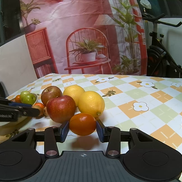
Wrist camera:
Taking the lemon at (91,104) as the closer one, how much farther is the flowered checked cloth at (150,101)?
By about 4 cm.
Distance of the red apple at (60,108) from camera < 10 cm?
No
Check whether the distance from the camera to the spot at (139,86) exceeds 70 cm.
No
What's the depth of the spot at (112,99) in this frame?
It's 28 cm away.
